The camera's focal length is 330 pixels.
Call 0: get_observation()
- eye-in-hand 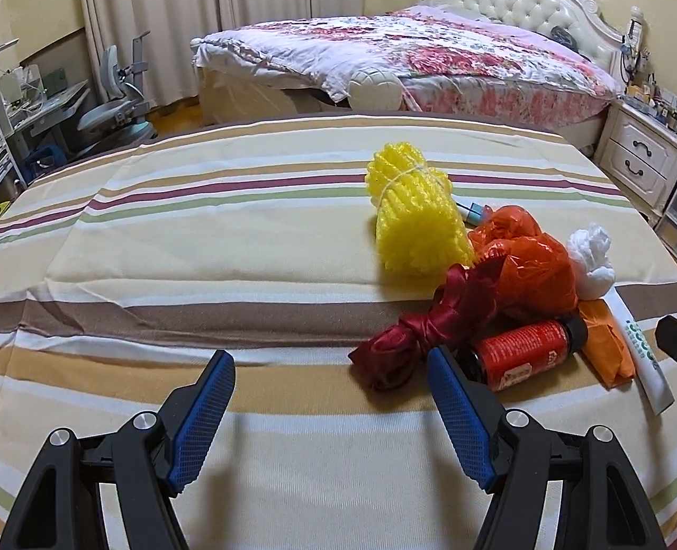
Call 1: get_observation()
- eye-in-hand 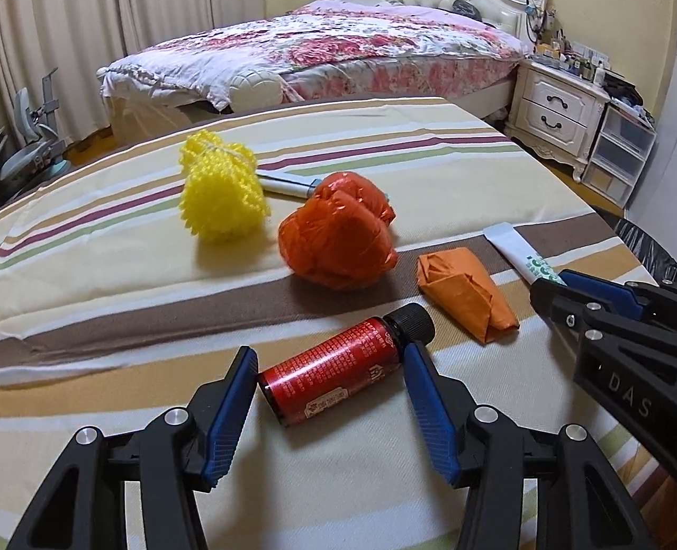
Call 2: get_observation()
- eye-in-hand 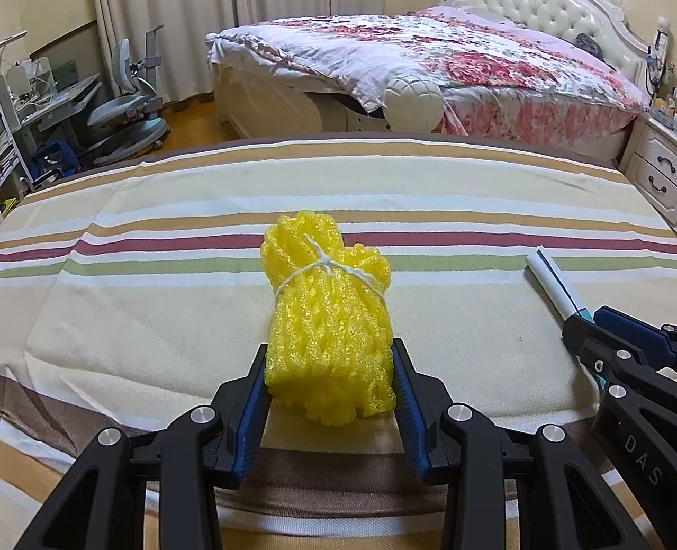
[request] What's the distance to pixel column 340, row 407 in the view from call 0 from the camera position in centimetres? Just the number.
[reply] 12.6
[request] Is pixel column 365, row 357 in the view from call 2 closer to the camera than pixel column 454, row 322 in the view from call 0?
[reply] Yes
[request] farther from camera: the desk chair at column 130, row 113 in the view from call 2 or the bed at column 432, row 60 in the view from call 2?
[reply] desk chair
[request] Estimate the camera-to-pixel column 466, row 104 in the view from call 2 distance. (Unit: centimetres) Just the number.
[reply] 48.8
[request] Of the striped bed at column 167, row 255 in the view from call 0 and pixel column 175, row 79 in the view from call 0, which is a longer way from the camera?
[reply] pixel column 175, row 79 in the view from call 0
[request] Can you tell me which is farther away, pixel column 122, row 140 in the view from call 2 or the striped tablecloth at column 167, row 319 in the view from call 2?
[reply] pixel column 122, row 140 in the view from call 2
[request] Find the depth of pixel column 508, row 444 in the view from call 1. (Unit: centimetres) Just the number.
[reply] 6.2
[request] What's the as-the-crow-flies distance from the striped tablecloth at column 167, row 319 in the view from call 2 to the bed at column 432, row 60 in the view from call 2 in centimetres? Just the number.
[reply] 58.9
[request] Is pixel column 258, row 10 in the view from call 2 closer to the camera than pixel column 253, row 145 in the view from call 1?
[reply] No
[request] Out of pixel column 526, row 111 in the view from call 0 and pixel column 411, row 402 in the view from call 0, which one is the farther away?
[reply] pixel column 526, row 111 in the view from call 0
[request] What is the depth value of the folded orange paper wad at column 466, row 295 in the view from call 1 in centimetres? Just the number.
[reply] 13.9
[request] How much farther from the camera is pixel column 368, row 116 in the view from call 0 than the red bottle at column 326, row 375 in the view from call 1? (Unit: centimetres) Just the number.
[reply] 21.4
